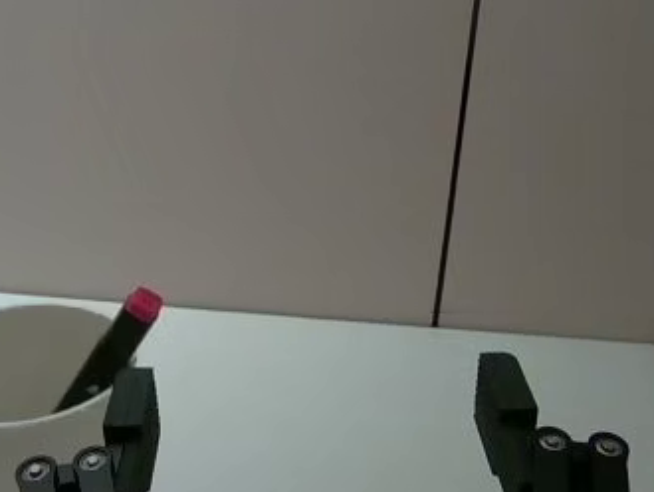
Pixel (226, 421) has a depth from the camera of 46.8 cm.
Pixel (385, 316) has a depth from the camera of 57.5 cm.
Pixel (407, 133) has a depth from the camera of 51.1 cm.
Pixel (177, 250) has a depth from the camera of 55.8 cm.
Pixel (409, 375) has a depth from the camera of 52.0 cm.
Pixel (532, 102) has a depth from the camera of 49.7 cm.
